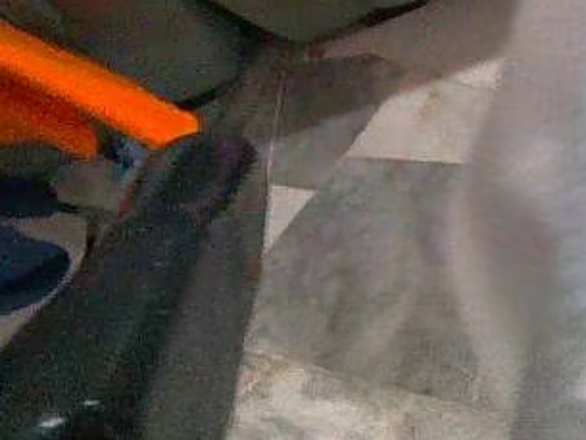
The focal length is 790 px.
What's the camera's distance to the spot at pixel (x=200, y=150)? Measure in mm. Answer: 94 mm.
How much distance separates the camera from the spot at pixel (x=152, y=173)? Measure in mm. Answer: 90 mm.
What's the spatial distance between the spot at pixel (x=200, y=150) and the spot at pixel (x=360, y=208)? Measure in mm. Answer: 940 mm.
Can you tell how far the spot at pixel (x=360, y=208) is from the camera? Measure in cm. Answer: 102.8 cm.
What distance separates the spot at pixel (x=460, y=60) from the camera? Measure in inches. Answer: 39.6 in.
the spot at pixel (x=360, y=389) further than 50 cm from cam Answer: Yes.
